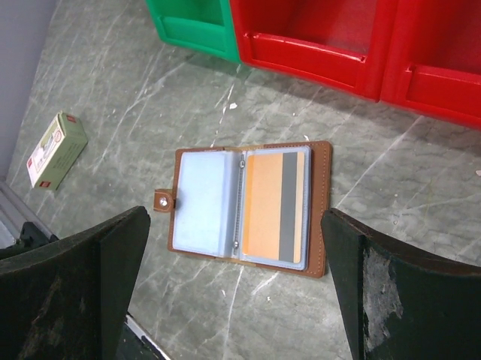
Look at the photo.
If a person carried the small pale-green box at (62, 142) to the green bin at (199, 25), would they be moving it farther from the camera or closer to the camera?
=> closer
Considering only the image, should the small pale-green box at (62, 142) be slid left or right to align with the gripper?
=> right
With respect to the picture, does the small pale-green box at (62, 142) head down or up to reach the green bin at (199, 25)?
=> up
